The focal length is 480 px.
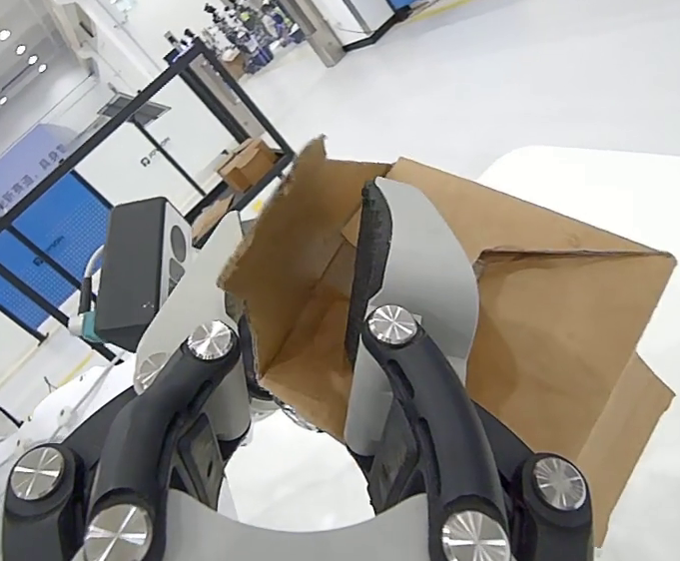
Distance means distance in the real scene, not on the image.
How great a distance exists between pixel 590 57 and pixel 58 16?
5505 millimetres

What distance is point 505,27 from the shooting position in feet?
9.066

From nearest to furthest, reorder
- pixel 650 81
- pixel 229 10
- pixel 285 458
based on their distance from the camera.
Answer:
pixel 285 458
pixel 650 81
pixel 229 10

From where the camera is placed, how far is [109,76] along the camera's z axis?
16.476 feet

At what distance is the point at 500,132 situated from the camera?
80.71 inches

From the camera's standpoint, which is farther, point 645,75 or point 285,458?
point 645,75

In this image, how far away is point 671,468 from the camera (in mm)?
335

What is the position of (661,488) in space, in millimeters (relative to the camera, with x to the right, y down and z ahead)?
(205, 136, 331)

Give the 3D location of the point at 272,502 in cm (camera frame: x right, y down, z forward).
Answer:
(-8.2, 23.7, 53.5)

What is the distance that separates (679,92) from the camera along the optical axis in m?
1.526

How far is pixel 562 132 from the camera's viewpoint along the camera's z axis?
5.823 feet

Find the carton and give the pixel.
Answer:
[564,319]

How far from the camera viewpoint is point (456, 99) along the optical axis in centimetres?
252.3

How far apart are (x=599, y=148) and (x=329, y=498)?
1.566 m

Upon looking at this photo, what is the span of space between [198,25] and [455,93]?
3863mm

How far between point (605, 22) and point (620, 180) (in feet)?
6.854

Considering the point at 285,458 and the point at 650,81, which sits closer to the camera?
the point at 285,458

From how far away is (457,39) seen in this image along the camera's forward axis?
3.131 meters
